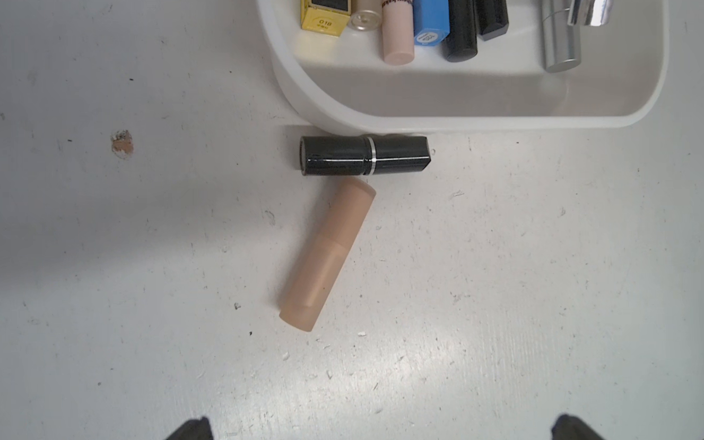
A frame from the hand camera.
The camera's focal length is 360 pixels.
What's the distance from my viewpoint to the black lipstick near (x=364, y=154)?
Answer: 204mm
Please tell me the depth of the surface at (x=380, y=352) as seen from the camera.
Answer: 233mm
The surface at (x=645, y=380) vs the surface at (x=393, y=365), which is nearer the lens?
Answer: The surface at (x=393, y=365)
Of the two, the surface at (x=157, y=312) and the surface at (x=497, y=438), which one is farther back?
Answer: The surface at (x=497, y=438)
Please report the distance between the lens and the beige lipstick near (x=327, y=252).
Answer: 208mm
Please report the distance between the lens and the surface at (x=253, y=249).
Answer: 209mm
